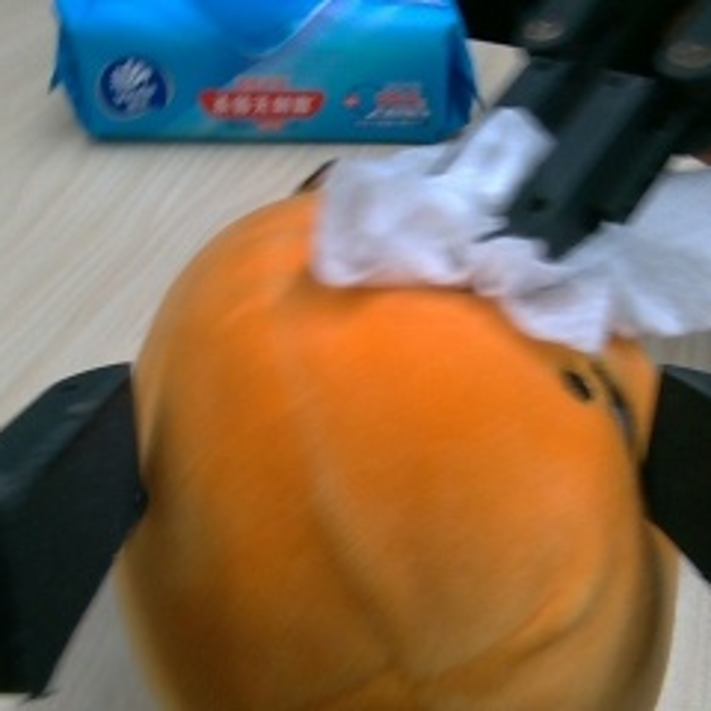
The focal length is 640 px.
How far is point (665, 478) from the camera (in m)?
0.09
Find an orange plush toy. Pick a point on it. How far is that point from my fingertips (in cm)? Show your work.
Where the fingertips would meet: at (393, 392), depth ≈ 11.2 cm
Orange plush toy: at (398, 555), depth ≈ 8.7 cm
Ahead = object depth - fingertip depth = 8.7 - 11.2 = -2.5 cm
Right of the fingertips ≈ -0.2 cm
Down from the fingertips ≈ 2.0 cm
Total distance = sqrt(ahead^2 + right^2 + down^2) = sqrt((-2.5)^2 + (-0.2)^2 + 2.0^2) = 3.2 cm
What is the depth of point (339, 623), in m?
0.07
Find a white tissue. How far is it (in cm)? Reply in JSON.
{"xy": [656, 279], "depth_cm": 11.8}
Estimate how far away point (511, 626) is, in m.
0.09
